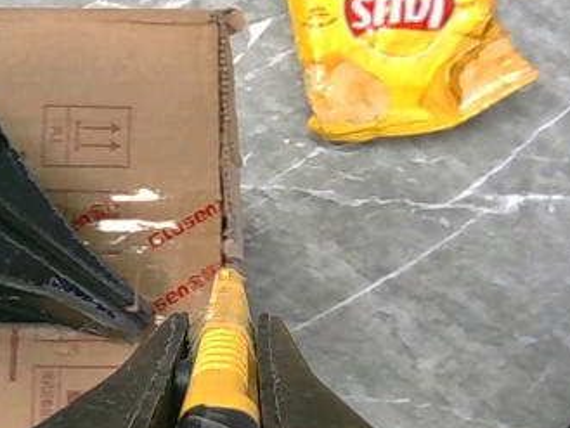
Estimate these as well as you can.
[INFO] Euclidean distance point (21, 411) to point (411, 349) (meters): 0.333
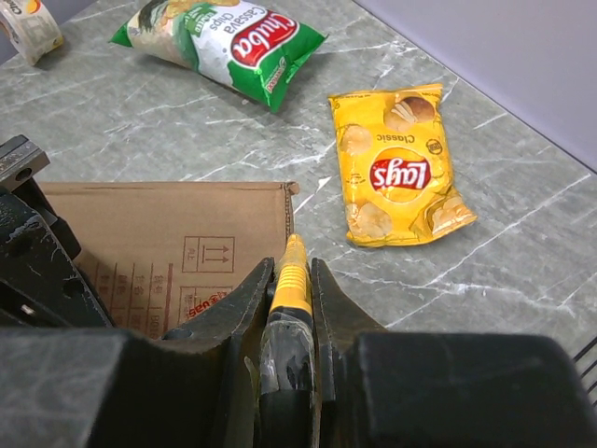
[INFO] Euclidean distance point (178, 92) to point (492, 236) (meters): 0.505
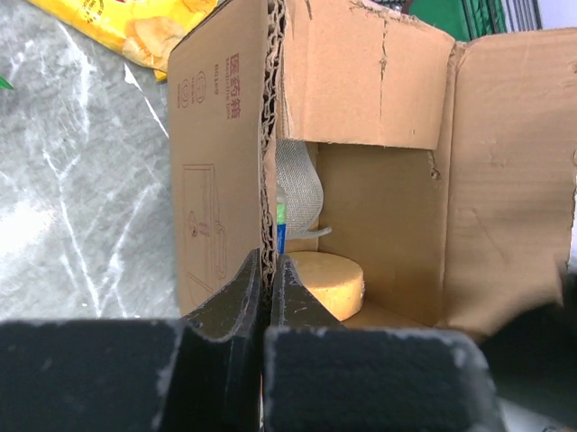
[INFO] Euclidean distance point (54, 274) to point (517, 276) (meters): 0.387
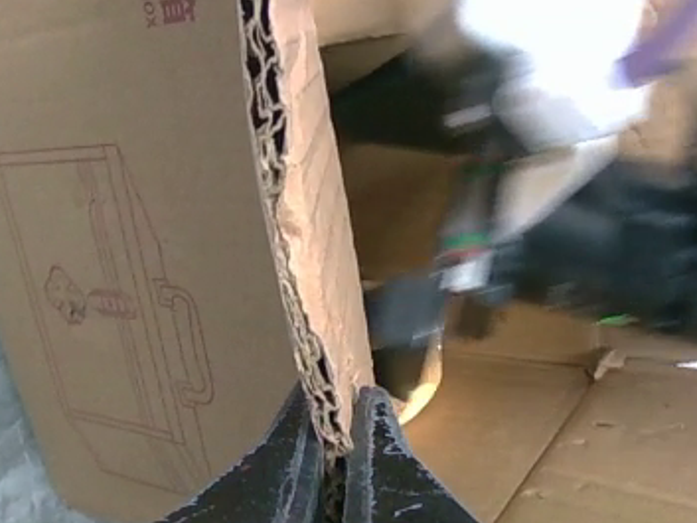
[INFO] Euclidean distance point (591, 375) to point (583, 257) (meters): 0.119
